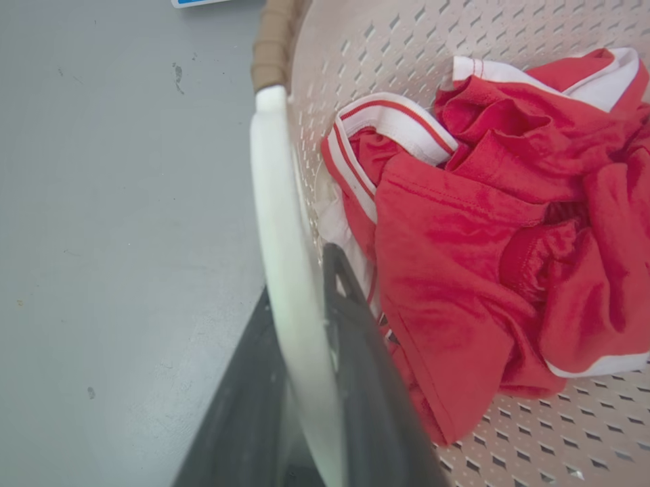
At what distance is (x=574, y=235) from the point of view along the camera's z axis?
8.01 inches

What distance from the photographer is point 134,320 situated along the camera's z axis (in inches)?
11.87

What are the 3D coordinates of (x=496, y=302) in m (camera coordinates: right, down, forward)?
(0.109, 0.038, 0.213)

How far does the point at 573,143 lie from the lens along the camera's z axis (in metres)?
0.208

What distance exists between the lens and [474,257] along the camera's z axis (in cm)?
22.2

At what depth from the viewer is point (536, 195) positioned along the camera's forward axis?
8.44 inches

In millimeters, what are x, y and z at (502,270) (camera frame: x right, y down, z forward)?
(119, 18, 224)

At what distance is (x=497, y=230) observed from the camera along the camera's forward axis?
223mm

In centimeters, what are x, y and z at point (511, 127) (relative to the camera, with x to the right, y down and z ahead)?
(12.2, -7.6, 21.6)

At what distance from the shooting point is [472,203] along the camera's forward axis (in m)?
0.214

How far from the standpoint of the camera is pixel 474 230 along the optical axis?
0.220 m

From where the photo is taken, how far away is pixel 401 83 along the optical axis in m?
0.205
